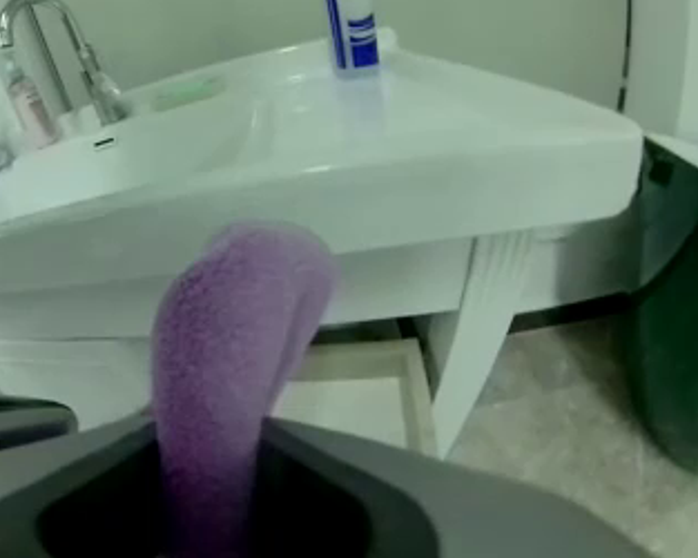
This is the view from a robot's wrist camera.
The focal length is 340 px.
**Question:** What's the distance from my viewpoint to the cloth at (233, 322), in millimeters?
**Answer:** Maybe 86 millimeters.

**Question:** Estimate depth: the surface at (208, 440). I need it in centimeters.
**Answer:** 7.9 centimeters or so.

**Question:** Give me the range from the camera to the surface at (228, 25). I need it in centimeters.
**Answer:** It's 58.6 centimeters away.

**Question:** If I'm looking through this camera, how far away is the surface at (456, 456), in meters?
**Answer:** About 0.804 meters from the camera.

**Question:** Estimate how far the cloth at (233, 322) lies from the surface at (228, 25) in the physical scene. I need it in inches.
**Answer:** 30.7 inches

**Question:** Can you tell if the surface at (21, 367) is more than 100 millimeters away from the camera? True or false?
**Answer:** true

